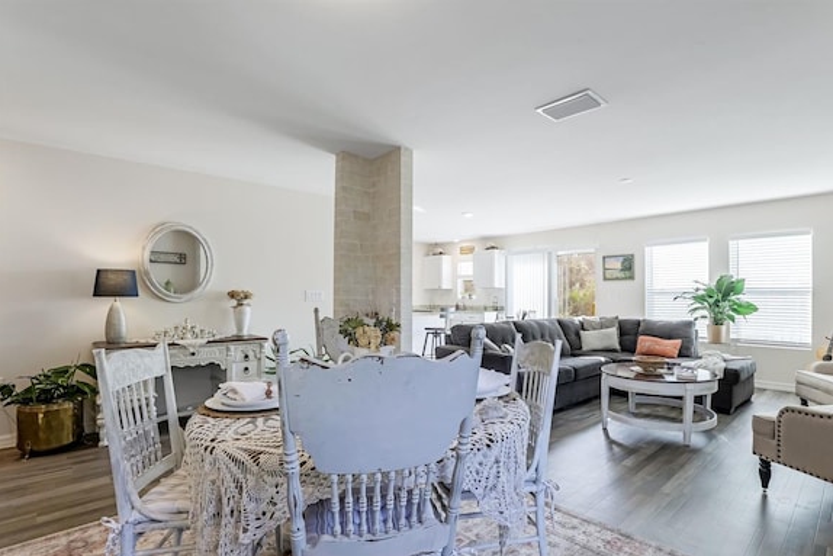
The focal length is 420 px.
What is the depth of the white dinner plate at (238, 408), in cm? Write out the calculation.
Endpoints: (203, 403), (278, 409)
Real size ≈ 26.8 cm
Size in pixels = sqrt((278 - 203)^2 + (409 - 403)^2) = 75 px
Depth = focal length * real size / size in pixels = 420 * 26.8 / 75 = 150.1 cm
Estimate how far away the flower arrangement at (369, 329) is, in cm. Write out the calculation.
Endpoints: (339, 330), (400, 330)
Real size ≈ 35.5 cm
Size in pixels = 400 - 339 = 61 px
Depth = focal length * real size / size in pixels = 420 * 35.5 / 61 = 244.4 cm
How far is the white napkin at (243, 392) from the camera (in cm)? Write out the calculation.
Endpoints: (218, 391), (276, 391)
Real size ≈ 22.5 cm
Size in pixels = 276 - 218 = 58 px
Depth = focal length * real size / size in pixels = 420 * 22.5 / 58 = 162.9 cm
